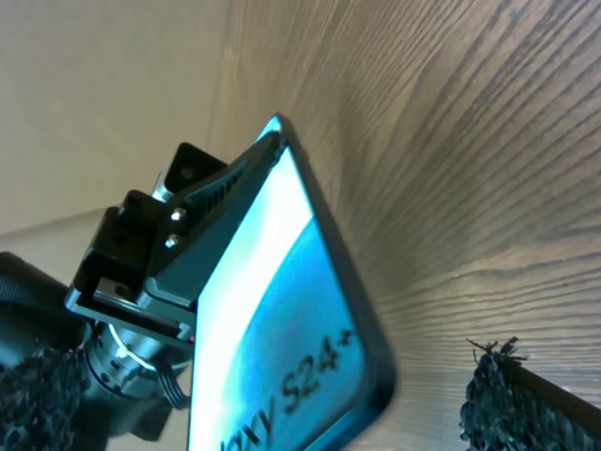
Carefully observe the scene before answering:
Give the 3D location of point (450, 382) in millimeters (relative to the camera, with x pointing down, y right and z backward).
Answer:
(127, 120, -334)

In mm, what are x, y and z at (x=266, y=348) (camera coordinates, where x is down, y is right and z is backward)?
(29, -8, -97)

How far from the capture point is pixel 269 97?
0.447 metres

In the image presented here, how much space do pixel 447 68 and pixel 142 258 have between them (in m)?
0.198

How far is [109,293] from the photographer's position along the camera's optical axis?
163 millimetres

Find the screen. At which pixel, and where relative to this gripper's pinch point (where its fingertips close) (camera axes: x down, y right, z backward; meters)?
[282, 295], offset (-0.017, 0.001, -0.006)

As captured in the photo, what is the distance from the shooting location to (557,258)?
8.66 inches

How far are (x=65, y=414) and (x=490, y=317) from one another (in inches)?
10.20

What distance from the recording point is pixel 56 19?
394 millimetres

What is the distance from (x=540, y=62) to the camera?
0.640 ft

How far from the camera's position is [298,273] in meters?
0.099

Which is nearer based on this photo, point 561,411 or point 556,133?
point 561,411

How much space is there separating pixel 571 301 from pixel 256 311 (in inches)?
7.55

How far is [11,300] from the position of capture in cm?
20.0

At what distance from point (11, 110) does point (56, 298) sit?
0.387 metres

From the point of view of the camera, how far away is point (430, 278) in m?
0.314

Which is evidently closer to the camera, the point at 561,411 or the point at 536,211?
the point at 561,411

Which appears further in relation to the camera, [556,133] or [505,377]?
[556,133]
